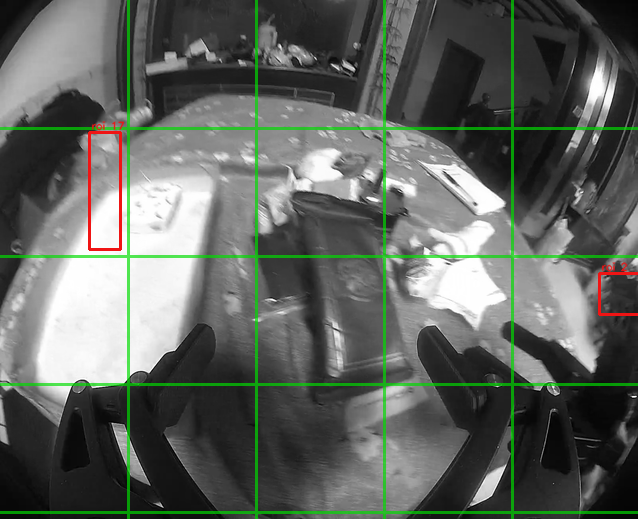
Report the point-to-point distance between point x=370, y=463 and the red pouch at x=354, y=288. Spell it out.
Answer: thirteen centimetres
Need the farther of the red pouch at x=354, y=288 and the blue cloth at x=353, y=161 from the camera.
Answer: the blue cloth
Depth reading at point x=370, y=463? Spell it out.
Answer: twelve centimetres
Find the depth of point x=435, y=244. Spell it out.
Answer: twenty-seven centimetres
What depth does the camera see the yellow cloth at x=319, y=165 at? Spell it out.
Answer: twenty-eight centimetres
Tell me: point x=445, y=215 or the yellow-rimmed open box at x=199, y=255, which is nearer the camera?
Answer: the yellow-rimmed open box at x=199, y=255
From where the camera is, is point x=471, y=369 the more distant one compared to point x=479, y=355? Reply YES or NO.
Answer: NO
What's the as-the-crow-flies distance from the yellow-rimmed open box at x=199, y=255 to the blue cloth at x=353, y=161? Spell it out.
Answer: twenty-one centimetres
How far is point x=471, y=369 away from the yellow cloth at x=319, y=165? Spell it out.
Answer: twenty-seven centimetres
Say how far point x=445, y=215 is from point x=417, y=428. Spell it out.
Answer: thirty-four centimetres
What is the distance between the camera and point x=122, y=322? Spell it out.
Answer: sixteen centimetres
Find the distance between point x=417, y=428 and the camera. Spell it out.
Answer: fifteen centimetres
